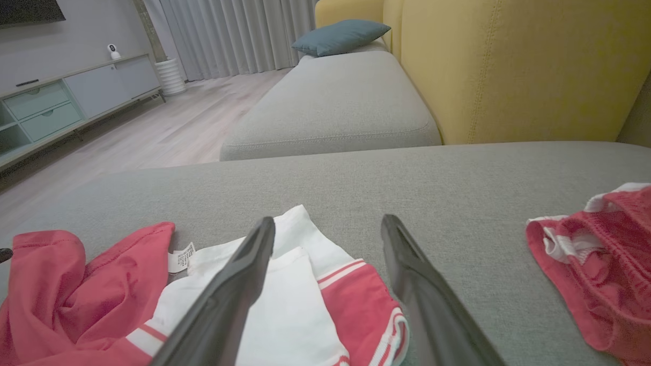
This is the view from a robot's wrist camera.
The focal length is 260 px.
the garment at (296, 321) depth estimate: 0.177 m.
estimated depth of the spot at pixel (555, 166): 0.330 m.
estimated 3D distance, the spot at pixel (124, 34) to the spot at pixel (324, 327): 3.765 m.
estimated depth of the spot at pixel (186, 256): 0.269 m.
distance from camera to the spot at pixel (542, 286): 0.194 m.
distant one of the spot at pixel (124, 34), the spot at pixel (530, 322): The spot at pixel (124, 34).
depth reading for the spot at pixel (324, 327): 0.166 m.
the garment at (296, 321) distance from the spot at pixel (555, 166): 0.367 m.
